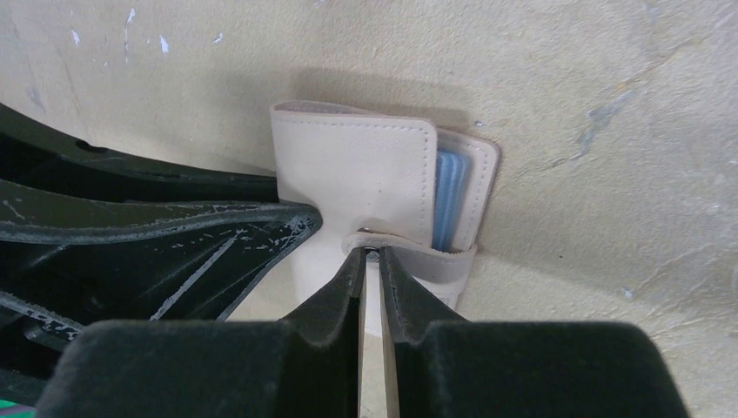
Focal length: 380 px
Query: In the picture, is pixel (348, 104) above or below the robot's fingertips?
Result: Above.
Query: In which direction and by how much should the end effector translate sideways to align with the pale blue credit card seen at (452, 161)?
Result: Right 2.9 cm.
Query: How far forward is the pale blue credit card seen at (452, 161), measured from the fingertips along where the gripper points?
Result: Around 1.8 cm.
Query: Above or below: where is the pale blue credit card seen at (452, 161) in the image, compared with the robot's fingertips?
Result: Above.
